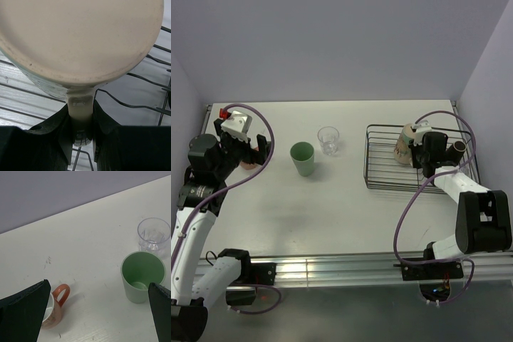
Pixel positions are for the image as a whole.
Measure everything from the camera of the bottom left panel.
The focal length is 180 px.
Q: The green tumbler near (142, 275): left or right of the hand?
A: right
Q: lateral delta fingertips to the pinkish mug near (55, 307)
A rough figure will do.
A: 98 millimetres to the left
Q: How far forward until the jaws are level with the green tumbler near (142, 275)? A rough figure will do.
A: 177 millimetres
